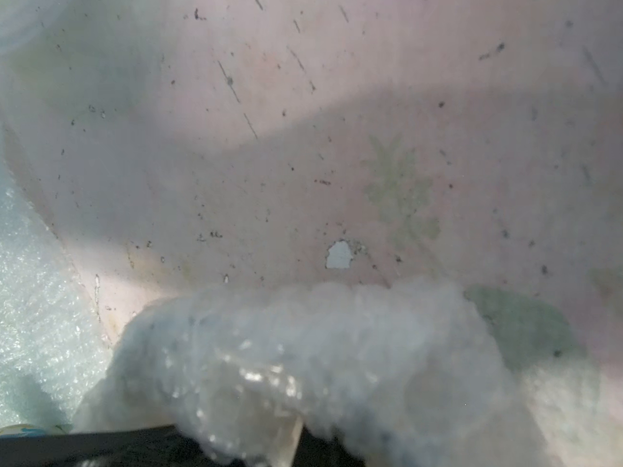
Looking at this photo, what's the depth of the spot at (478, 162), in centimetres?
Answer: 9.0cm
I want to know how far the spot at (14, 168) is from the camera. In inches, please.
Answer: 8.7in
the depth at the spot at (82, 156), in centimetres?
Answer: 18.1cm
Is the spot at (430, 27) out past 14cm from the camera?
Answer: no
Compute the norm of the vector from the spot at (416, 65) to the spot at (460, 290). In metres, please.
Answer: 0.064m
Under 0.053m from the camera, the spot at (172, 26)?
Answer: no
